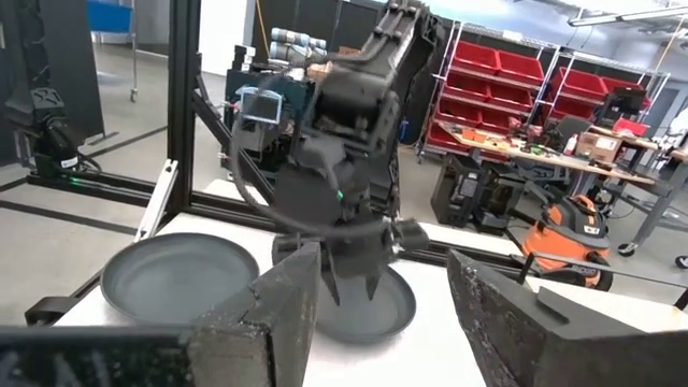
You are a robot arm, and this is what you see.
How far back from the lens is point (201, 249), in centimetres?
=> 51.9 centimetres.
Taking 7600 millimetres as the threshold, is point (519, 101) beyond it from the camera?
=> No.
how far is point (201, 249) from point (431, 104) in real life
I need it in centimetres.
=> 335.8 centimetres.
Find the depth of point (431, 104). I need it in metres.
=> 3.535 metres.
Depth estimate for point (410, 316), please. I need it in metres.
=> 0.472 metres.
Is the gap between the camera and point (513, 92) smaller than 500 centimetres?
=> Yes.
